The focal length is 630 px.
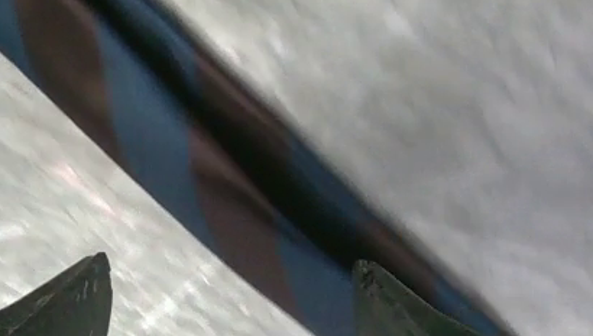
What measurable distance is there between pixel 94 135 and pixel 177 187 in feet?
0.085

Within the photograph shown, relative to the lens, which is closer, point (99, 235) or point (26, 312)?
point (26, 312)

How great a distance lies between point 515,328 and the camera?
0.186 meters

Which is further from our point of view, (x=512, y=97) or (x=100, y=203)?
(x=100, y=203)

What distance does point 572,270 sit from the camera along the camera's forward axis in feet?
0.543

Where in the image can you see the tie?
[106, 96]

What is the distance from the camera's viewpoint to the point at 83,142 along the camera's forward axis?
186mm

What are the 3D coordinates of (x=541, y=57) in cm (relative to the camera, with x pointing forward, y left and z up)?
(13.2, -4.9, 2.2)

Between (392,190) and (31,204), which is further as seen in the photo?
(31,204)

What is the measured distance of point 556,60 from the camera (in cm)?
13.2

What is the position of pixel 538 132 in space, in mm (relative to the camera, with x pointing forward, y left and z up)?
(143, -53, 8)

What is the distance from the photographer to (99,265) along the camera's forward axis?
0.135m

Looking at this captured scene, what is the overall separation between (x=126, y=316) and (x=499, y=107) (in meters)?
0.169

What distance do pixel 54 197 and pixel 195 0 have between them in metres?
0.099

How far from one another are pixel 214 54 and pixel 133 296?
118mm

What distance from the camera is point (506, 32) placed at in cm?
13.1

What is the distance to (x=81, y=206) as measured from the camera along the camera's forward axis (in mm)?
206

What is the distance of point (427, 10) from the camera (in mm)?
132
